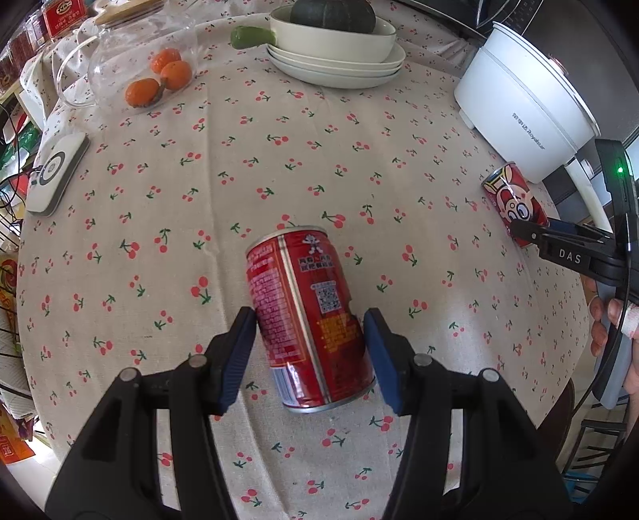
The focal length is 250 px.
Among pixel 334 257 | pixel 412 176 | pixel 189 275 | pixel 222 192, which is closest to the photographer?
pixel 334 257

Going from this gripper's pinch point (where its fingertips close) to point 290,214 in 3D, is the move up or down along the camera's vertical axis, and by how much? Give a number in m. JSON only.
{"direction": "up", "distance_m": 0.062}

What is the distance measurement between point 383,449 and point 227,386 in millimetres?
133

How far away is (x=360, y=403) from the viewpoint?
0.445ft

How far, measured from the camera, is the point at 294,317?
0.330ft

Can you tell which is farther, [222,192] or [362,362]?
[222,192]

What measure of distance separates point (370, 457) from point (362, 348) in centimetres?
10.0

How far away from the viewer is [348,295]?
11.6 centimetres

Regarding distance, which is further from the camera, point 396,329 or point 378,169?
point 378,169

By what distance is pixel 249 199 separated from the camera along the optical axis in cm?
17.1

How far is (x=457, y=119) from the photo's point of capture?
0.902 ft

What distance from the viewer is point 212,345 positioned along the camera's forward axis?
8.4 cm

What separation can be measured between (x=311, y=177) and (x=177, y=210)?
10.6 cm

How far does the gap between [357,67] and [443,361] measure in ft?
0.909

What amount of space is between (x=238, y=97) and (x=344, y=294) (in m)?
0.221

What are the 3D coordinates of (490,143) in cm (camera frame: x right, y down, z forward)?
(25.3, -15.1, 24.8)

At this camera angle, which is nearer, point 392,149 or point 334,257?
point 334,257

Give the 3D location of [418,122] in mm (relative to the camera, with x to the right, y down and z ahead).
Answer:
(127, -151, 237)

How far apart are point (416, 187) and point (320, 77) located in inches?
5.96

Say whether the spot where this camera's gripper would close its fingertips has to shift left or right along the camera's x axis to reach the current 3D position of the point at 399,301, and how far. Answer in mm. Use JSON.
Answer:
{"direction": "right", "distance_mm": 65}

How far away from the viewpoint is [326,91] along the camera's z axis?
0.761 ft

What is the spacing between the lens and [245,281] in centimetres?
15.2

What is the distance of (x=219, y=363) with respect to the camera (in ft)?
0.240

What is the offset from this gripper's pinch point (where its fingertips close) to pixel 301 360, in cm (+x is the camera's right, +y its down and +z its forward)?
(-0.3, 1.1, -3.4)

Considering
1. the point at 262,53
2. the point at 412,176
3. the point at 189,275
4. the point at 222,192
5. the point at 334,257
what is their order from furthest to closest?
the point at 262,53 → the point at 412,176 → the point at 222,192 → the point at 189,275 → the point at 334,257

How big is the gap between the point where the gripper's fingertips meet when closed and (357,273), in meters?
0.053

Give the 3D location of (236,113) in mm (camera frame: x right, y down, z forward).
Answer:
(-69, -131, 199)
